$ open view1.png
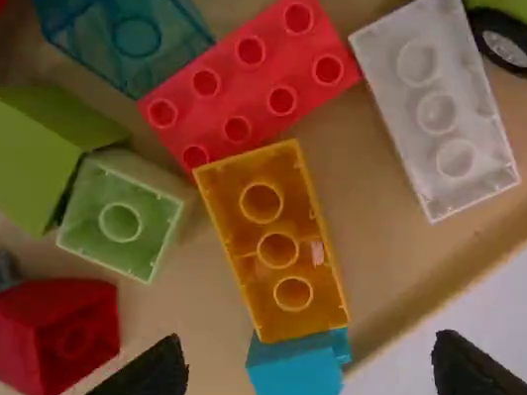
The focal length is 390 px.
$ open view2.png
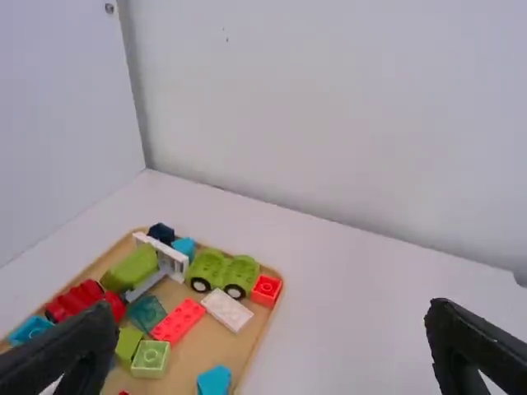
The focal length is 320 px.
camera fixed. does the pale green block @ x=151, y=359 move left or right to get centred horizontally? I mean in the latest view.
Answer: right
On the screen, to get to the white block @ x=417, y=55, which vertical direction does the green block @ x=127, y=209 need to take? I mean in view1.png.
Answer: up
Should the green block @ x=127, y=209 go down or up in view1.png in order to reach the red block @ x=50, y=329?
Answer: down
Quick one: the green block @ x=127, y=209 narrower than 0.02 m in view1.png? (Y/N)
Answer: N
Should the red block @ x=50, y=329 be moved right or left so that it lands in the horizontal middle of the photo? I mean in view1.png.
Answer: right
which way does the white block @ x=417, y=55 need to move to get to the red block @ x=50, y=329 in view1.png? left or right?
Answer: left
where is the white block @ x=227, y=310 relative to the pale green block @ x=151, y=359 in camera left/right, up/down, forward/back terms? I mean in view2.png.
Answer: right: 0.074 m, then up: 0.032 m, then forward: 0.063 m
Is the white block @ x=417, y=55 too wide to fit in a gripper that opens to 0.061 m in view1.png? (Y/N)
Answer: N
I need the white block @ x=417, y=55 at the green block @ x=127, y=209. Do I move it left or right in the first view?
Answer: left
